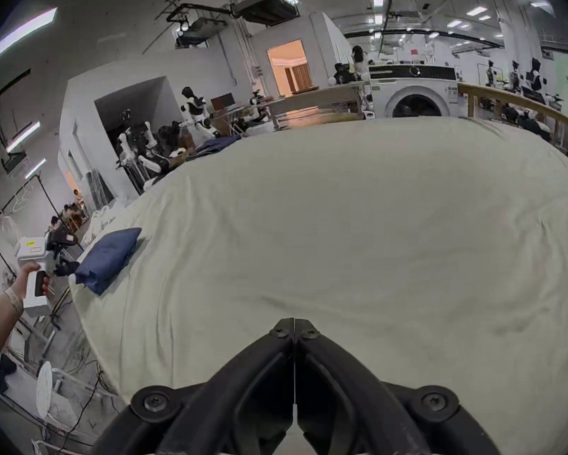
What depth would a depth sensor at the camera report for the spot at pixel (145,359)? No need to be exact. Answer: 7 inches
Distance of the spot at pixel (180,82) from camera < 90 inches? Answer: no
How far does the spot at pixel (229,234) lie from the point of view of this shot? No need to be exact. Answer: 13 inches
